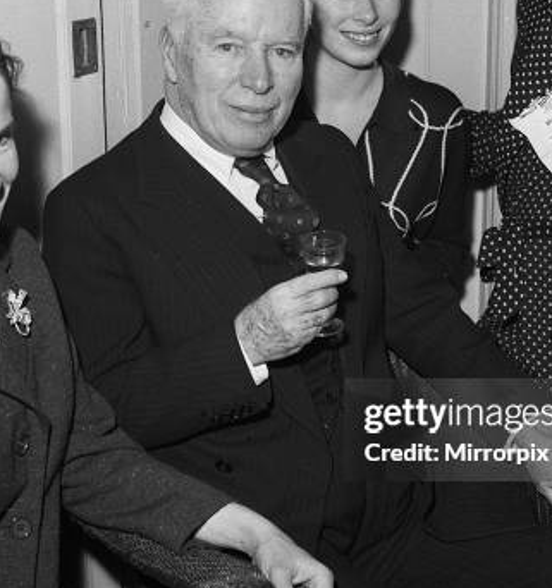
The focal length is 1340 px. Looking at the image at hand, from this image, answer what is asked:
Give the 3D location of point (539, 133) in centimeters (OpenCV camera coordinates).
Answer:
(52, -32, 261)

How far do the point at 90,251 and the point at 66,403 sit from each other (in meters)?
0.32

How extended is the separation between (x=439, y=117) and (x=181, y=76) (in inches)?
31.9

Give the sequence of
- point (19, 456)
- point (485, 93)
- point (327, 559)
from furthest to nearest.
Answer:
point (485, 93) > point (327, 559) > point (19, 456)

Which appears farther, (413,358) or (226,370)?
(413,358)

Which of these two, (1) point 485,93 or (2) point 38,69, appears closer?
(2) point 38,69

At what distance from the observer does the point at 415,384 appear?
2.61m

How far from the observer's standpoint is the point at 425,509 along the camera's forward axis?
244cm

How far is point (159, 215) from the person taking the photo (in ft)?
7.38

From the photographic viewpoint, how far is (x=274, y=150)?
2.43 meters

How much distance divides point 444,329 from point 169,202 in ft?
2.05

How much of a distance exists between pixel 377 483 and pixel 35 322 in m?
0.70

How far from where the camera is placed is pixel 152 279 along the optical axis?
2228 millimetres

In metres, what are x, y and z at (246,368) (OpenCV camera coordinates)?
(-0.05, 0.12, 2.15)

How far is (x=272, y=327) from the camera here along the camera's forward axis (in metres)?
2.11

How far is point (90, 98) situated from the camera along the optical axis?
2801 mm

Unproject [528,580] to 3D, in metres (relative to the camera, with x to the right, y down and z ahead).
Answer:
(0.43, 0.49, 2.30)

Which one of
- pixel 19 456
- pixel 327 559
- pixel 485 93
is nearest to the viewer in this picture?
pixel 19 456

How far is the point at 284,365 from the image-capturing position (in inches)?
89.1

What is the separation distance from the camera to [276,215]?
2251mm

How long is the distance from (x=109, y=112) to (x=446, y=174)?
75cm

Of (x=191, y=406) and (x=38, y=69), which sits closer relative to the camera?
(x=191, y=406)

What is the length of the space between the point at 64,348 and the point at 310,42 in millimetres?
1088
